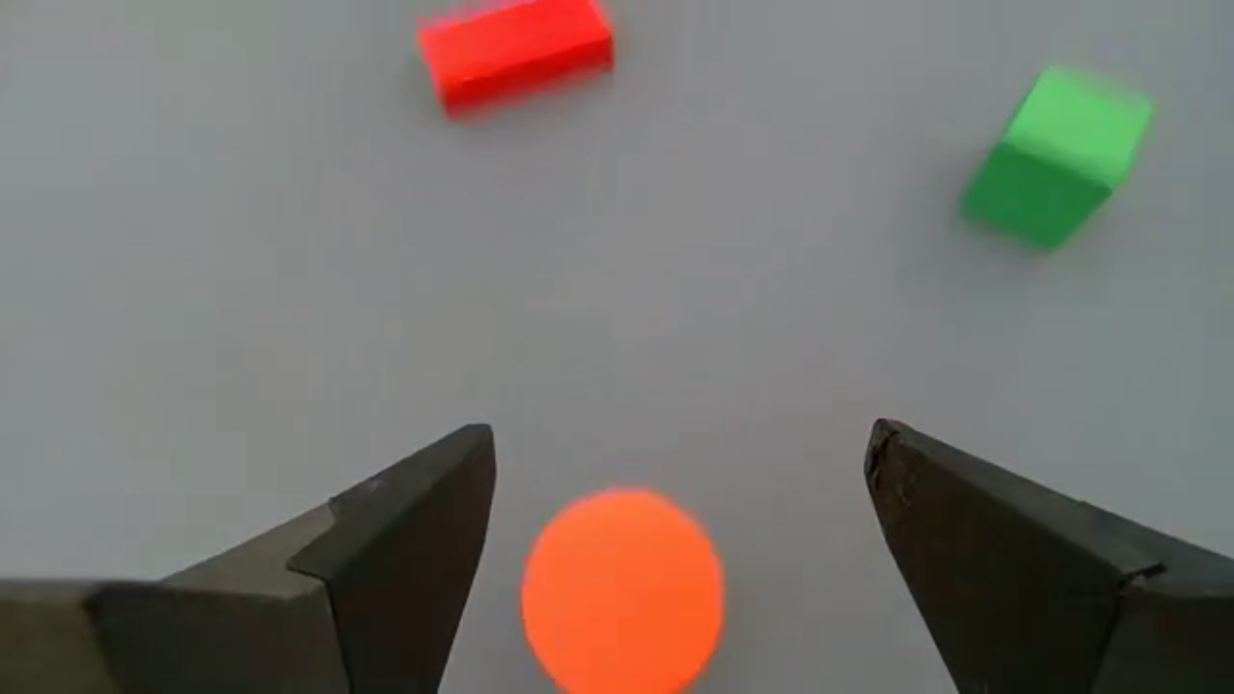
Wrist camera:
**Estimate the green cube's real width, not how big it looks in the image.**
3.0 centimetres.

**Give me the range from the camera to the green cube.**
15.6 centimetres.

